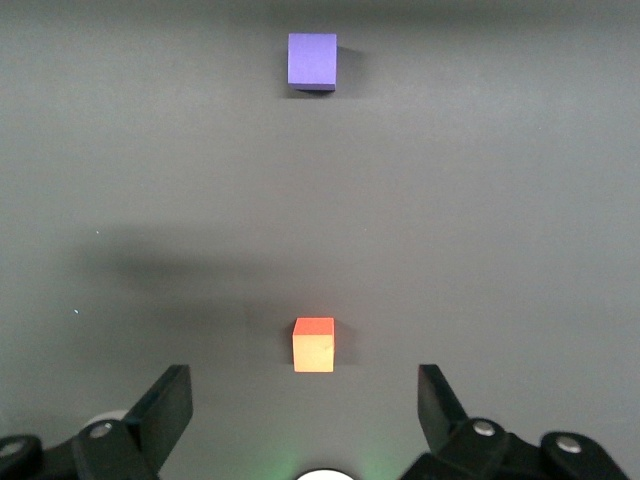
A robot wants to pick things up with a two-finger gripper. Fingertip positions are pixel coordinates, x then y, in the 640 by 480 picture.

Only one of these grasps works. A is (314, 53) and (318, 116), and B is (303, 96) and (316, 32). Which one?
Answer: B

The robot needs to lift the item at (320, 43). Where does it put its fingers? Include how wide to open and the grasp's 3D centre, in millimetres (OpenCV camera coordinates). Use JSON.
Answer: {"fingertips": [[283, 64], [344, 65]], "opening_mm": 82, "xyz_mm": [-12, -237, 518]}

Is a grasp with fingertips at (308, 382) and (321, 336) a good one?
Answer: No

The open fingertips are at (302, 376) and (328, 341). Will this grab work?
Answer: No

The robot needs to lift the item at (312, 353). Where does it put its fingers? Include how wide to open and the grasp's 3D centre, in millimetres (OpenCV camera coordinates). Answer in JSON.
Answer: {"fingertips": [[290, 343], [340, 343]], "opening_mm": 78, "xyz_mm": [-12, 160, 608]}

